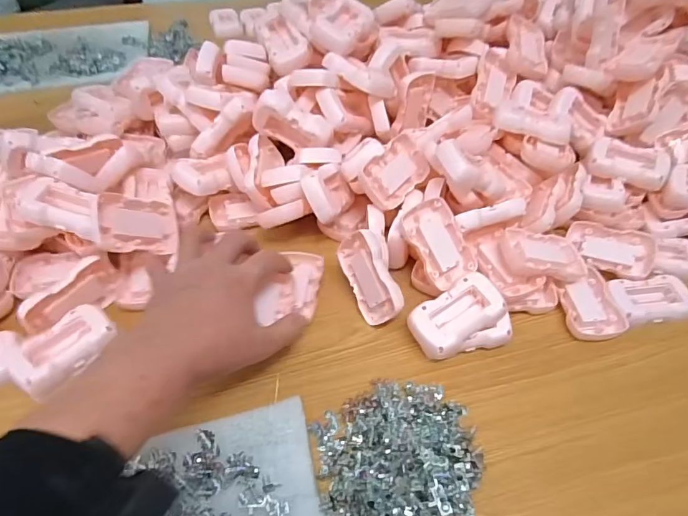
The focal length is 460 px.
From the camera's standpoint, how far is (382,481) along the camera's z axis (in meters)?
0.33

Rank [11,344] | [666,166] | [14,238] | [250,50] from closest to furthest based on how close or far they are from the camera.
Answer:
[11,344] < [14,238] < [666,166] < [250,50]

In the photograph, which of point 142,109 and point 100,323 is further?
point 142,109

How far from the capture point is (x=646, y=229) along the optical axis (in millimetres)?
534

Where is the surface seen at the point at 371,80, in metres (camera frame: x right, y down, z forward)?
(0.032, -0.197, 0.546)

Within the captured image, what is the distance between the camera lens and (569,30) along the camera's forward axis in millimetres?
613

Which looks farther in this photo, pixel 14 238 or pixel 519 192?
pixel 519 192

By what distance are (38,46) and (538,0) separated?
83.5 centimetres

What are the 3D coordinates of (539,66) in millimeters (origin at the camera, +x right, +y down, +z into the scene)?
(257, -245, 621)

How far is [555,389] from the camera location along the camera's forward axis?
1.361ft

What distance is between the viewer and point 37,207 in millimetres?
444

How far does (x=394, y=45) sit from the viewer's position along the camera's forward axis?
0.60 m

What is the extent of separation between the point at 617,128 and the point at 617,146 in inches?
1.75

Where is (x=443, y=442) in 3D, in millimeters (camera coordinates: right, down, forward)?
(80, 148, 351)

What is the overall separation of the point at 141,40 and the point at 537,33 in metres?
0.68

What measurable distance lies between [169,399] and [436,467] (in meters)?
0.20

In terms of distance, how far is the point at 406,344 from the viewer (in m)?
0.44

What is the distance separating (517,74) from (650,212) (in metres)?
0.24

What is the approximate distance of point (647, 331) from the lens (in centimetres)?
44.9

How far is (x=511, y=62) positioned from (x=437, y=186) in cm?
22.9

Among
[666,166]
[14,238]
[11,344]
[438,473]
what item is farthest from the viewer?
[666,166]

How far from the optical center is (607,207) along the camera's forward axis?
1.746 ft

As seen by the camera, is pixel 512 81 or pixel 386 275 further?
pixel 512 81
